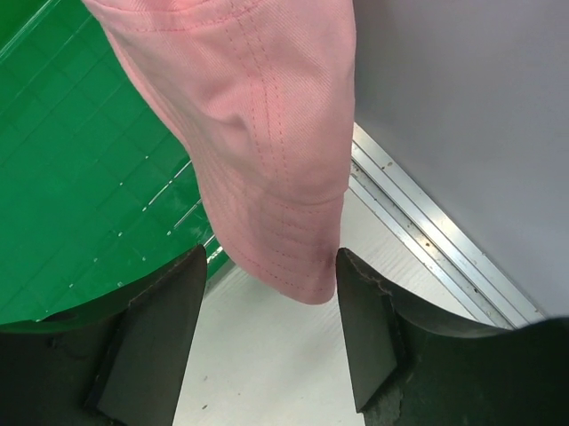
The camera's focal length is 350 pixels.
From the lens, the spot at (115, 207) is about 25.9 centimetres away.
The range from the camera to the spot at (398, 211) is 26.1 centimetres.
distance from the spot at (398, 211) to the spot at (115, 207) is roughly 21.2 centimetres
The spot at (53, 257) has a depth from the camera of 26.0 centimetres.
